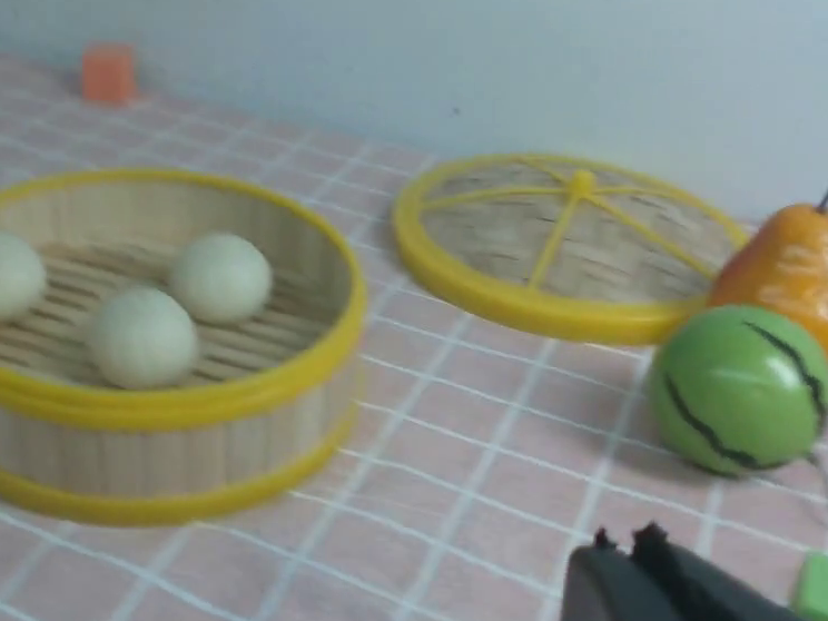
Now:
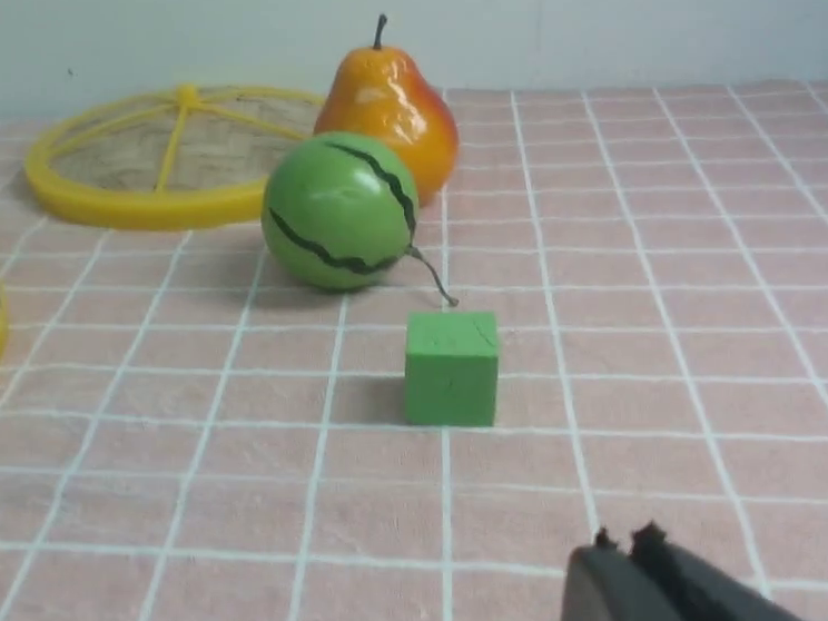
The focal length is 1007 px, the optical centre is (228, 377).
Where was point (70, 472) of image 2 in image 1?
[410, 605]
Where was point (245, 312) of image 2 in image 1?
[604, 462]
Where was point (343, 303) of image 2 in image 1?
[716, 487]
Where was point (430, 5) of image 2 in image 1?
out of view
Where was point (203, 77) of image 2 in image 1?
[593, 152]
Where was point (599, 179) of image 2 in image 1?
out of view
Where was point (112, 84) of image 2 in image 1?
[496, 134]
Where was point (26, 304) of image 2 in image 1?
[379, 379]
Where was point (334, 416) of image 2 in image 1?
out of view
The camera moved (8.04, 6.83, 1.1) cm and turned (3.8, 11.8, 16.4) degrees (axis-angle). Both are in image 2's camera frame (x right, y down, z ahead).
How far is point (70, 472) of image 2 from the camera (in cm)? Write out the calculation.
In image 1: (410, 605)
Lens distortion: small
With the camera's turn undone = (410, 605) rotated by (-3.8, -11.8, -16.4) degrees = (270, 638)
Shift in x = 270 - 70 = 200 px
Pixels from centre = 270 - 228 = 42 px
Depth = (focal length × move right - pixels from centre × move ahead) / shift = (1007 × 8.04 - 42 × 1.1) / 200 = (8096.28 - 46.2) / 200 = 8050.08 / 200 = 40.3 cm
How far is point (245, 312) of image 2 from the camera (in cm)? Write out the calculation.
In image 1: (604, 462)
Lens distortion: small
With the camera's turn undone = (604, 462) rotated by (-3.8, -11.8, -16.4) degrees = (403, 447)
Shift in x = 403 - 245 = 158 px
Pixels from centre = 403 - 228 = 175 px
Depth = (focal length × move right - pixels from centre × move ahead) / shift = (1007 × 8.04 - 175 × 1.1) / 158 = (8096.28 - 192.5) / 158 = 7903.78 / 158 = 50.0 cm
